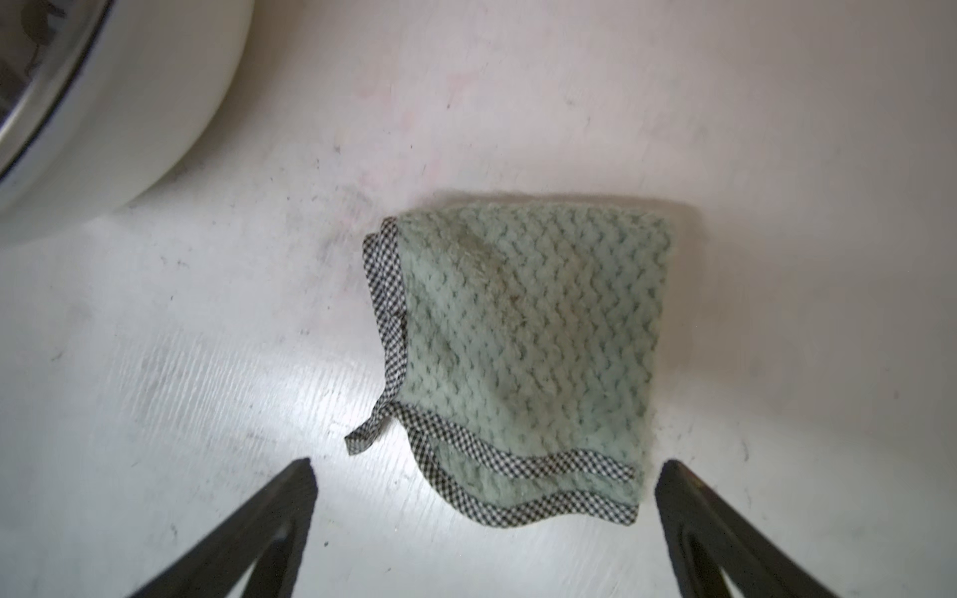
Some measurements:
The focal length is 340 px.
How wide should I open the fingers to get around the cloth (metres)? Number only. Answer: 0.118
